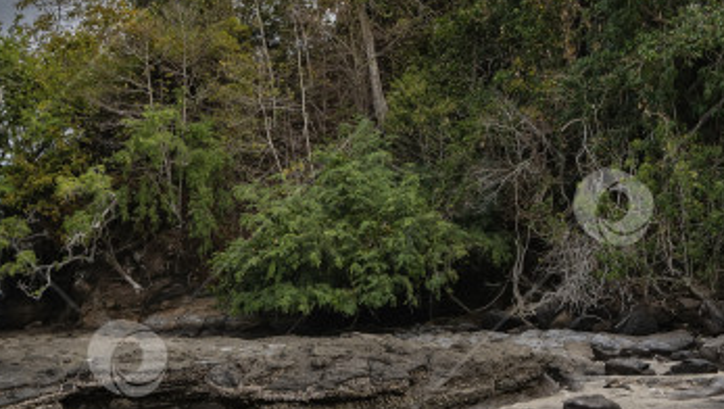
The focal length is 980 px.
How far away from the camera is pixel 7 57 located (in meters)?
26.8

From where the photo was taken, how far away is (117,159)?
26.2m

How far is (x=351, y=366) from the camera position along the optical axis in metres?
12.4

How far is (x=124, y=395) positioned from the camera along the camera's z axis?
1304 cm

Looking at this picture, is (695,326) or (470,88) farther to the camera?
(470,88)

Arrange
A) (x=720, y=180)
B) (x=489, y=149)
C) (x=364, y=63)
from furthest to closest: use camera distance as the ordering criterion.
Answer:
(x=364, y=63) → (x=489, y=149) → (x=720, y=180)

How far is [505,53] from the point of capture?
24.8 metres

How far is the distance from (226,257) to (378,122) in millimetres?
6416

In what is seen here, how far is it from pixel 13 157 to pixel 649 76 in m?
16.9

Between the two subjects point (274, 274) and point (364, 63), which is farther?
point (364, 63)

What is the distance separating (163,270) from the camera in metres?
28.0

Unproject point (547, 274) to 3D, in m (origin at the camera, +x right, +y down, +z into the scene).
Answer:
(3.76, 1.45, 20.75)

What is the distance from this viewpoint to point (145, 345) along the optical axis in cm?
1445

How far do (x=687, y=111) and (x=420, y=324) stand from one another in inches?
273

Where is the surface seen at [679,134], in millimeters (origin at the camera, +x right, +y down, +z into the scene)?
(5960, -1317, 19575)

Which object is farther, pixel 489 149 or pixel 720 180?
pixel 489 149

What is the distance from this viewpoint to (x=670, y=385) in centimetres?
1215

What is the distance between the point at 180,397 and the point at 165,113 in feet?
46.1

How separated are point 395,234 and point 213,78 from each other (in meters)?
8.85

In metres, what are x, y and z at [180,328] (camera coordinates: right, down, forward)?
(-4.20, 2.86, 22.25)

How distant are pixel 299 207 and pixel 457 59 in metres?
6.66

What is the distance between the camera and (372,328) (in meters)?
22.0

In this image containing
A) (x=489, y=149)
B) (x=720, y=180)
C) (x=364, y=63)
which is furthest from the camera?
(x=364, y=63)
